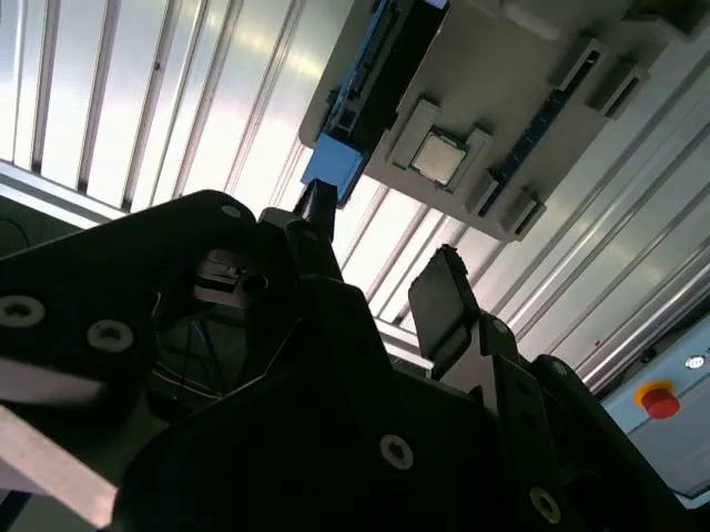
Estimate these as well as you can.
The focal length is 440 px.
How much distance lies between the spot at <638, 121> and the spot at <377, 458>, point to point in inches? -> 14.9 inches
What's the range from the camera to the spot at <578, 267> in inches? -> 16.2 inches
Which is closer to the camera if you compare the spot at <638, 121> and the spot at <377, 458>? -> the spot at <377, 458>
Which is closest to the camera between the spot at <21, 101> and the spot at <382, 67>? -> the spot at <382, 67>
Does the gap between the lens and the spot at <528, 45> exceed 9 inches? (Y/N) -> Y
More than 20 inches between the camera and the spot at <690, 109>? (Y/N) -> N
